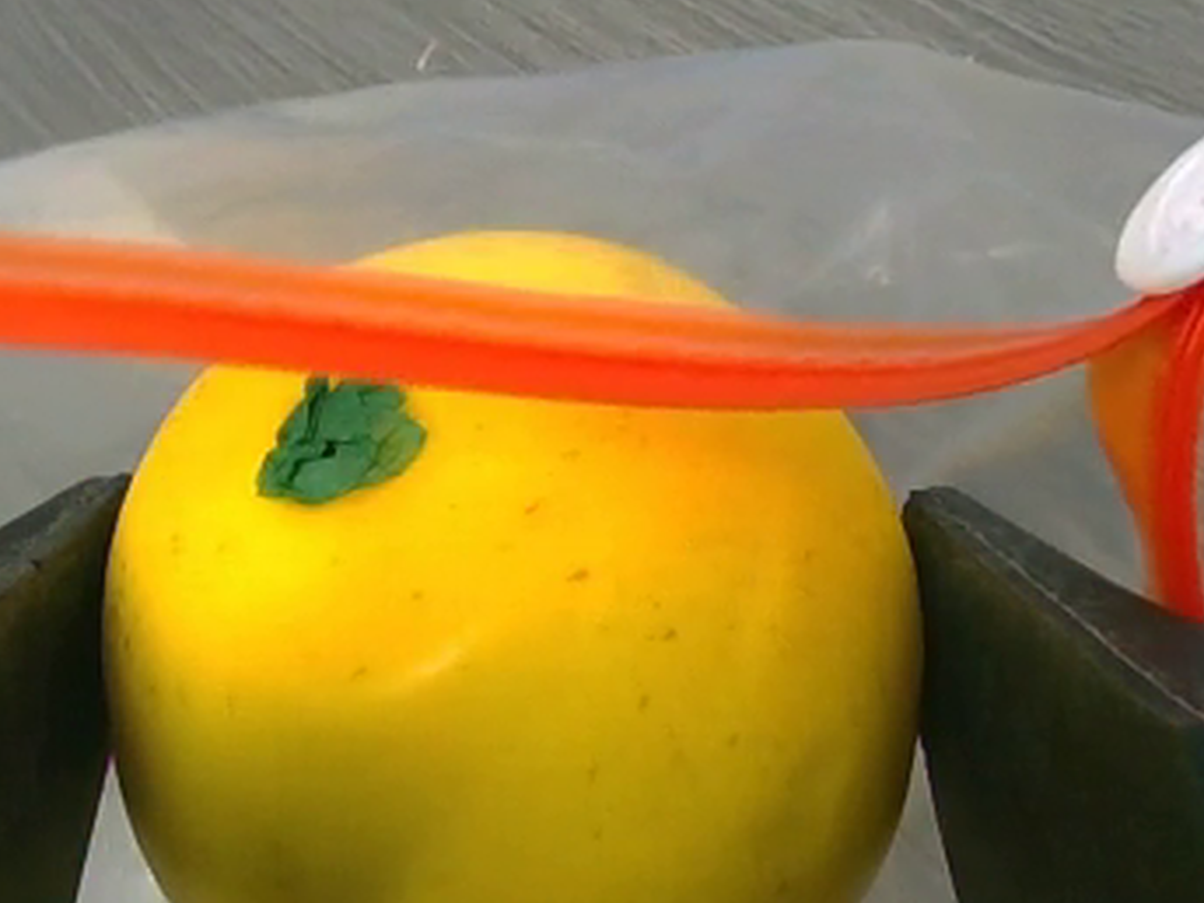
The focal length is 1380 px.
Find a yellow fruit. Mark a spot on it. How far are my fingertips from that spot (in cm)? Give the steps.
Where the fingertips would meet: at (513, 516), depth ≈ 14.9 cm
Yellow fruit: at (519, 740), depth ≈ 10.1 cm
Ahead = object depth - fingertip depth = 10.1 - 14.9 = -4.8 cm
Right of the fingertips ≈ 0.1 cm
Down from the fingertips ≈ 1.1 cm
Distance = √(ahead² + right² + down²) = √((-4.8)² + 0.1² + 1.1²) = 4.9 cm
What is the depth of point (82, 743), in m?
0.13
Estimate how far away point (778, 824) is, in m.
0.11
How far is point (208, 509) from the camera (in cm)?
11.3
